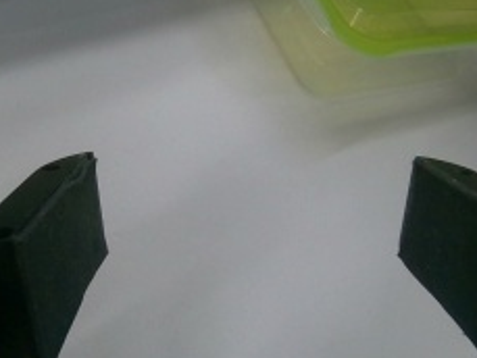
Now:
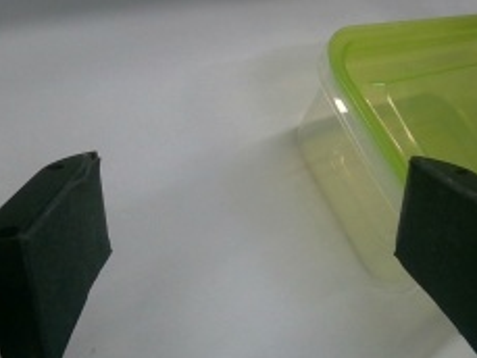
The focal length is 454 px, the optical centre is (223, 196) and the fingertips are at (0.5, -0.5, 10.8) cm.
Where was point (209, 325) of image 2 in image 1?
[206, 336]
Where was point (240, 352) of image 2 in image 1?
out of view
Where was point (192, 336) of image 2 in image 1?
[189, 347]
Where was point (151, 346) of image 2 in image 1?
out of view
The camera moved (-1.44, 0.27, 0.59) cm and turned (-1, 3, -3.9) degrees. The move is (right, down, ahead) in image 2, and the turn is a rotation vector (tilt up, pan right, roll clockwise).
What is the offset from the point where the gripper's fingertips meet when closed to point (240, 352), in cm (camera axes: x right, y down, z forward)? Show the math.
Same point in image 1: out of view, so can't triangulate
Estimated depth ≈ 15.5 cm
Right of the camera = (x − centre x) × depth ÷ focal length = (240 − 223) × 15.5 ÷ 454 = 0.6 cm
Down from the camera = (y − centre y) × depth ÷ focal length = (352 − 196) × 15.5 ÷ 454 = 5.3 cm
Offset = (right, down, depth) − fingertips = (0.6, 5.3, 15.5) − (0.5, -0.5, 10.8) = (0.1, 5.8, 4.7) cm
Would closing now pinch that exact spot? no
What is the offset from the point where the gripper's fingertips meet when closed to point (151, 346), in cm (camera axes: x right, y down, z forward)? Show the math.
Same point in image 1: out of view, so can't triangulate
Estimated depth ≈ 14.4 cm
Right of the camera = (x − centre x) × depth ÷ focal length = (151 − 223) × 14.4 ÷ 454 = -2.3 cm
Down from the camera = (y − centre y) × depth ÷ focal length = (346 − 196) × 14.4 ÷ 454 = 4.8 cm
Offset = (right, down, depth) − fingertips = (-2.3, 4.8, 14.4) − (0.5, -0.5, 10.8) = (-2.8, 5.3, 3.6) cm
Would closing now pinch that exact spot? no
